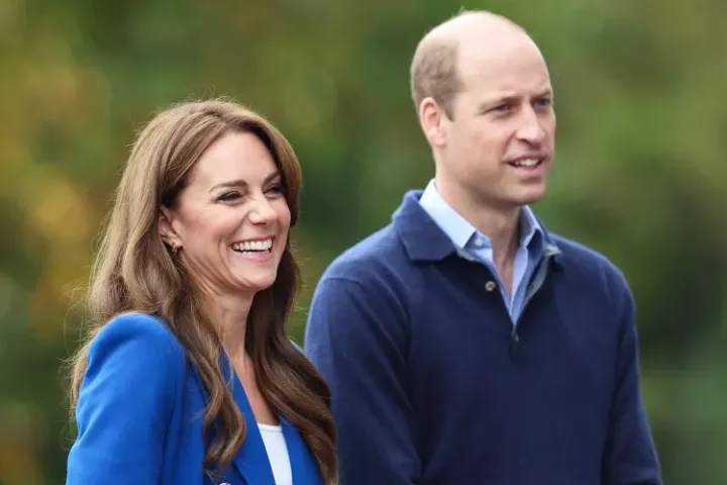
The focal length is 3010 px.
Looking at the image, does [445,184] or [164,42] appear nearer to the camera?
[445,184]

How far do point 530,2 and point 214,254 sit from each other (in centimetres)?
1139

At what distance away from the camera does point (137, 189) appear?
5801 millimetres

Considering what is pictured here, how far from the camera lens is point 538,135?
23.9 ft

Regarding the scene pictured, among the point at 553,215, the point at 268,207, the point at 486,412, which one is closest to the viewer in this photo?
the point at 268,207

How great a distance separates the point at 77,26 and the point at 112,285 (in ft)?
35.9

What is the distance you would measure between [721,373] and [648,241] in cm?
84

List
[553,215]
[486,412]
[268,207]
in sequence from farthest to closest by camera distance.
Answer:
[553,215]
[486,412]
[268,207]

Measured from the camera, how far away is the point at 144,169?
228 inches

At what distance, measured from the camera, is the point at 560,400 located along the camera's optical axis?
7.28 metres

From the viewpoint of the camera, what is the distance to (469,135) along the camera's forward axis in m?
7.46

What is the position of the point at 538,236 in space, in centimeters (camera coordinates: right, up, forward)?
(45, 1, 766)

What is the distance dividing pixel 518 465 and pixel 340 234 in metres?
9.70

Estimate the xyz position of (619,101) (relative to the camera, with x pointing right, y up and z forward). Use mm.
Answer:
(1445, 795, 17016)

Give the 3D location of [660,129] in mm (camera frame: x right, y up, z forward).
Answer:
(1659, 628, 16812)

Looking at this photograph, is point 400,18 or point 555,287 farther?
point 400,18

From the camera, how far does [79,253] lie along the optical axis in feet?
51.6

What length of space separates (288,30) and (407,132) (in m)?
0.90

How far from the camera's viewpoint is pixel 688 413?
16594 mm

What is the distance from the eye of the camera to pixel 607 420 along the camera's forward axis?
748 cm

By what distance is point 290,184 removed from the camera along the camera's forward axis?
239 inches

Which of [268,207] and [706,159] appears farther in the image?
[706,159]

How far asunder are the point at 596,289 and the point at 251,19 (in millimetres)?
9739
